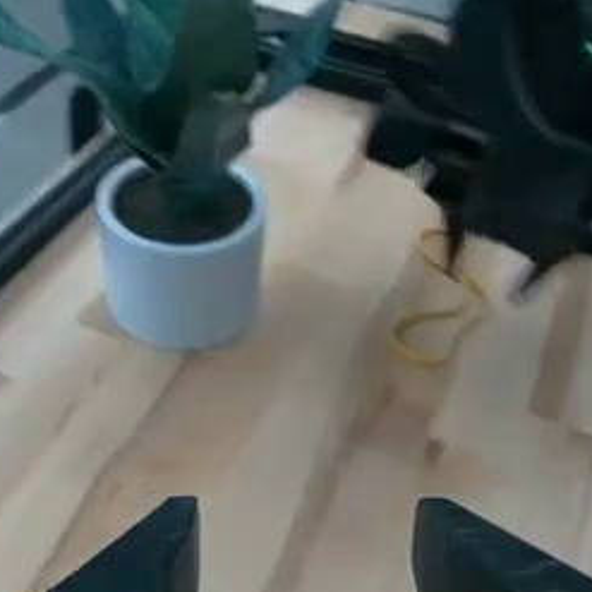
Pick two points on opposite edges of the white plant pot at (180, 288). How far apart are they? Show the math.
Actual size ≈ 8.6 cm
Opposite edges: (103, 252), (259, 260)
Size in the image = √((259 - 103)² + (260 - 252)²) = 156 px
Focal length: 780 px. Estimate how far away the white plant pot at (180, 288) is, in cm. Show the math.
Depth = focal length · actual size / size in the image = 780 · 8.6 / 156 = 43.0 cm
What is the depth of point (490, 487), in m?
0.40
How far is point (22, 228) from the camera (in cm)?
50.0
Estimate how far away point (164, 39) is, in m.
0.36
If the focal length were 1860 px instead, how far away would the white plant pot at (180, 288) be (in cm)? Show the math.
Depth = focal length · actual size / size in the image = 1860 · 8.6 / 156 = 102.5 cm
